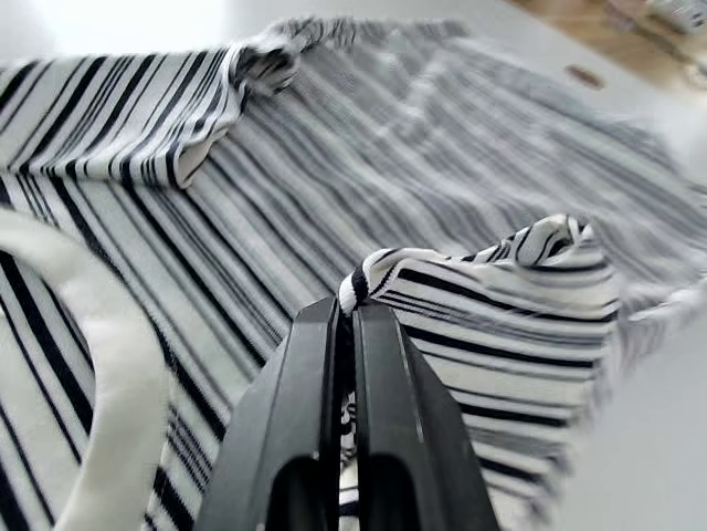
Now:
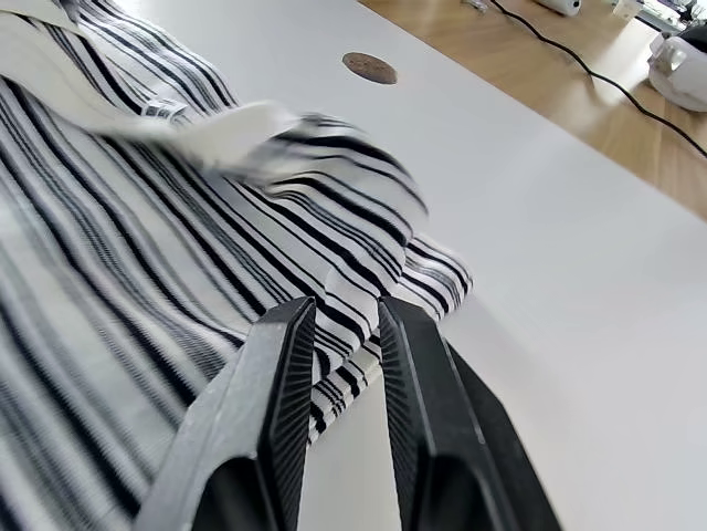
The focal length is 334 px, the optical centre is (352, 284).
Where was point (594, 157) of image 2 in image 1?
out of view
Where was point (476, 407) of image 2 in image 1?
on the gripper
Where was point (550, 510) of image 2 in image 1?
on the gripper
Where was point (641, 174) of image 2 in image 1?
out of view
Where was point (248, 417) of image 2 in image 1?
on the gripper
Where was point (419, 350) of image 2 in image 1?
on the gripper
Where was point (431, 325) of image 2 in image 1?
on the gripper
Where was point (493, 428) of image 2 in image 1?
on the gripper
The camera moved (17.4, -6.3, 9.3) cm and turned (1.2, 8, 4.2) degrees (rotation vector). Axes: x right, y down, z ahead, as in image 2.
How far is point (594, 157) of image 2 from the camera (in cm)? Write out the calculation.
Same point in image 1: out of view, so can't triangulate
Depth ≈ 35.1 cm
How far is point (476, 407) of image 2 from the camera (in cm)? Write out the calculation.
Same point in image 1: it moves with the camera, so can't triangulate
Depth ≈ 6.0 cm
